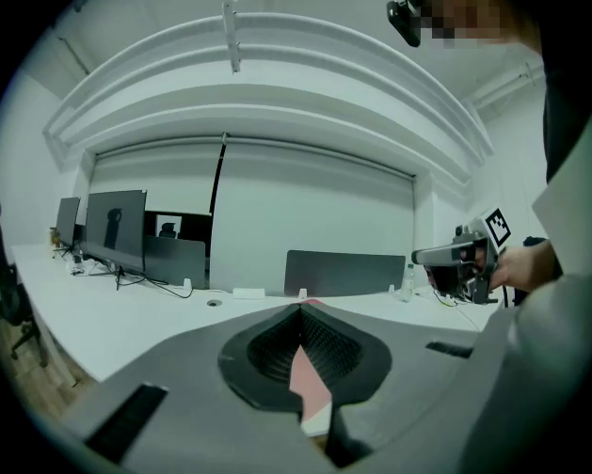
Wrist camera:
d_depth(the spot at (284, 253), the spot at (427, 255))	80.4cm
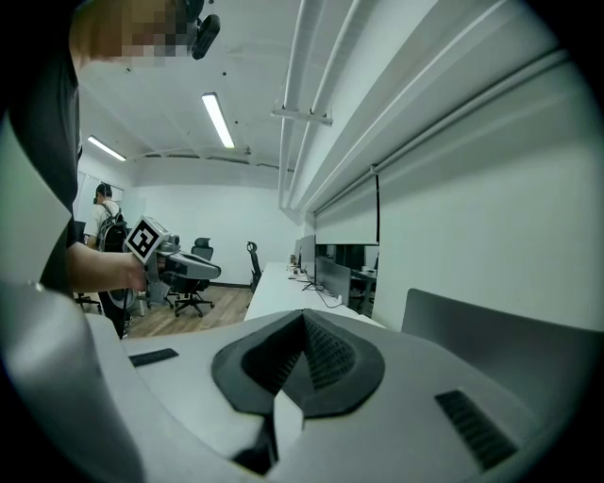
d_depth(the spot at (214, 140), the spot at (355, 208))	123.3cm
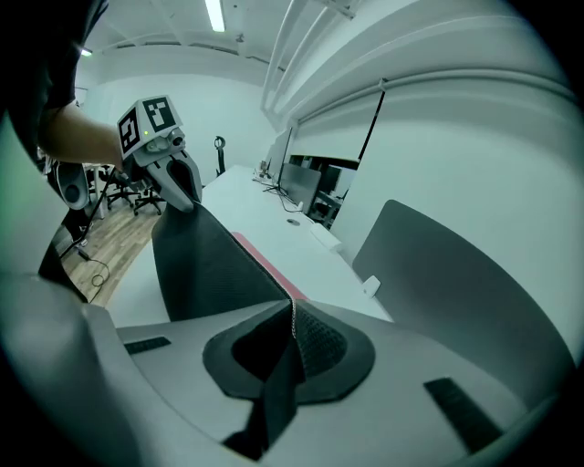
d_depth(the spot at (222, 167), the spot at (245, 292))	158.1cm
